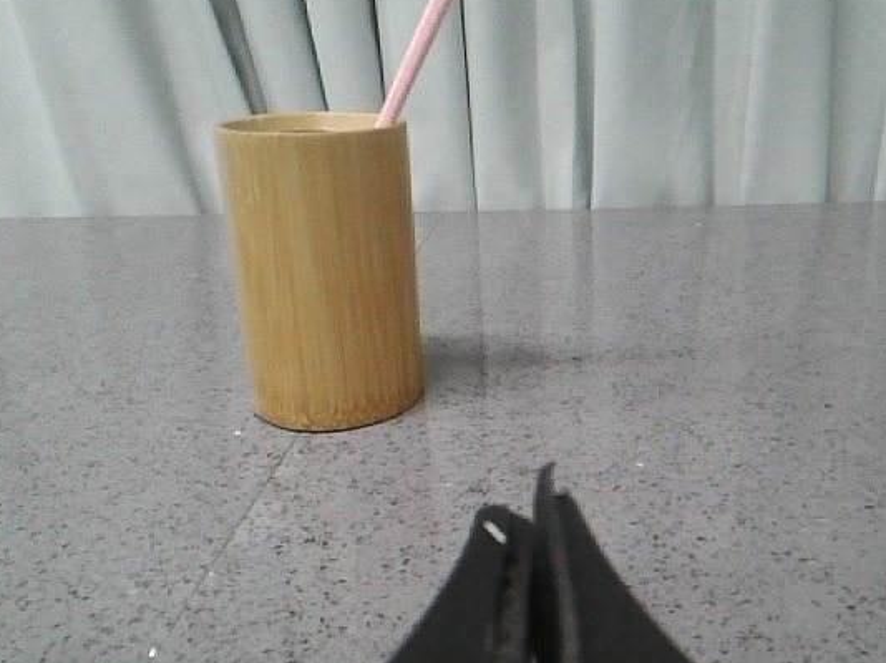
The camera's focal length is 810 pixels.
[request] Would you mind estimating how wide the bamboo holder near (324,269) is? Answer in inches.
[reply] ~2.9 inches
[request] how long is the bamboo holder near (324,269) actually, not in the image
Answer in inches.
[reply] ~5.9 inches
